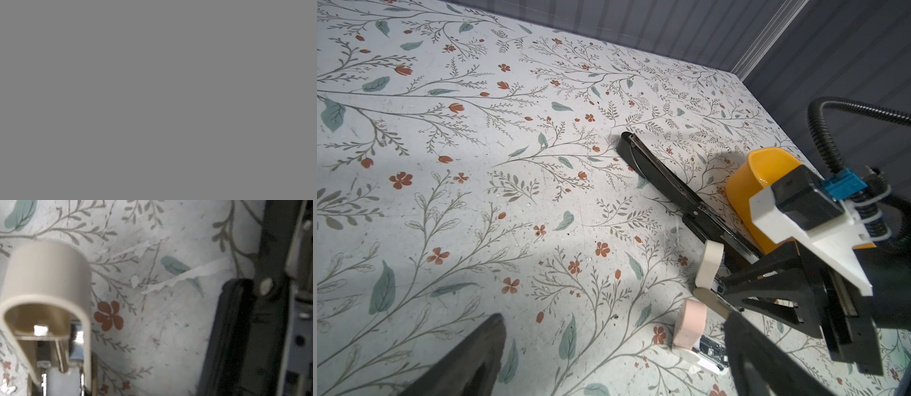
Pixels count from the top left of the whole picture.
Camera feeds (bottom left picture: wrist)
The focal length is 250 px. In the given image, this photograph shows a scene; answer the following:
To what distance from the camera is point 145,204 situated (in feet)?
0.411

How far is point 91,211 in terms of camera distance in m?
0.119

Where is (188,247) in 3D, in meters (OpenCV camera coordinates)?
(0.013, -0.022, 0.129)

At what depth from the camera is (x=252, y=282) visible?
0.124 metres

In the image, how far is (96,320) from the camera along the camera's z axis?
0.116 m

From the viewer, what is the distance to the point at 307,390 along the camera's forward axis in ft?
0.341

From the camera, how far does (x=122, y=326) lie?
0.118m

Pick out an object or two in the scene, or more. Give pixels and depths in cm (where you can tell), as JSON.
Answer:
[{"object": "beige stapler", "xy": [45, 287]}, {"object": "long black stapler", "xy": [290, 317], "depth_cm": 10.2}]

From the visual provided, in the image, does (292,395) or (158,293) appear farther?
(158,293)

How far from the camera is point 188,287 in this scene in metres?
0.127

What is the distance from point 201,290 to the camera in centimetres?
12.8

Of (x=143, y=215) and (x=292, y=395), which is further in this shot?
(x=143, y=215)

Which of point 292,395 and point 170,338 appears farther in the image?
point 170,338

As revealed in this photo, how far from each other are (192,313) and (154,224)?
4.3 cm

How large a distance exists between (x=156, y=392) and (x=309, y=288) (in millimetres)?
67

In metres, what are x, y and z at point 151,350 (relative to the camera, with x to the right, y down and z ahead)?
(-0.003, 0.023, 0.121)

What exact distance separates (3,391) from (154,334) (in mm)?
77
